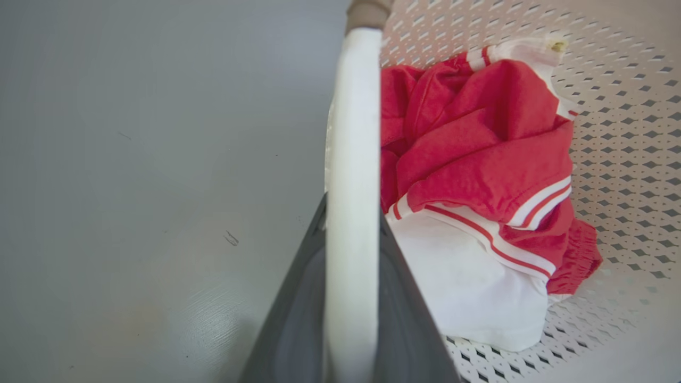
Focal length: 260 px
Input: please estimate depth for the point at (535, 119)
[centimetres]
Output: 15.6 cm
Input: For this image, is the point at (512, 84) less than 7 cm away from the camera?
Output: No
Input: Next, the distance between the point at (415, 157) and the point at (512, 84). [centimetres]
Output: 7.5 cm
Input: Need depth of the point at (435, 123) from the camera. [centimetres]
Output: 17.9 cm
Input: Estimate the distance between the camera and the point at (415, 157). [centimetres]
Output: 17.1 cm
